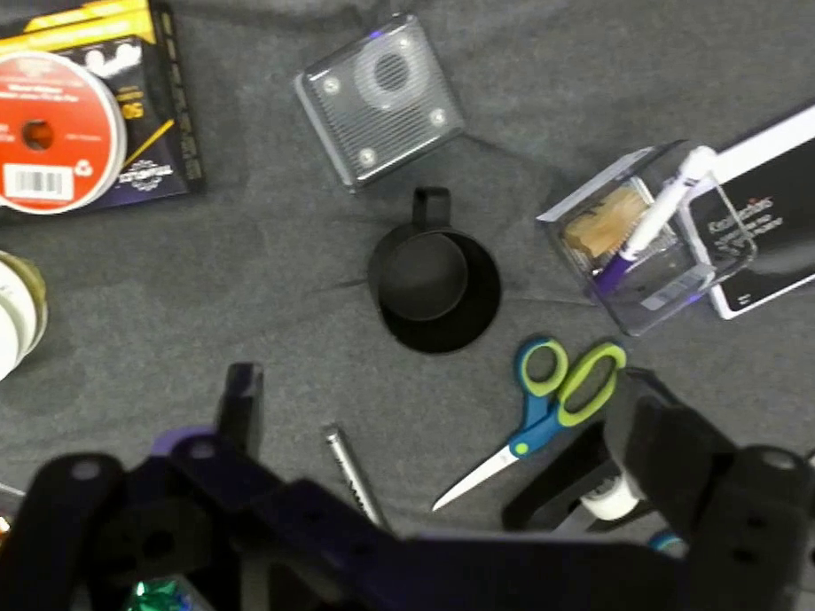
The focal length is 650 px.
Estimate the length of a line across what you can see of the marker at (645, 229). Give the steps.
Real size ≈ 13.0 cm
Edge pixels: (598, 288), (711, 148)
Size in pixels = sqrt((711 - 598)^2 + (288 - 148)^2) = 180 px
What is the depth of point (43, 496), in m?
0.100
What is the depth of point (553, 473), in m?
0.561
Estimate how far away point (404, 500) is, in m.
0.588
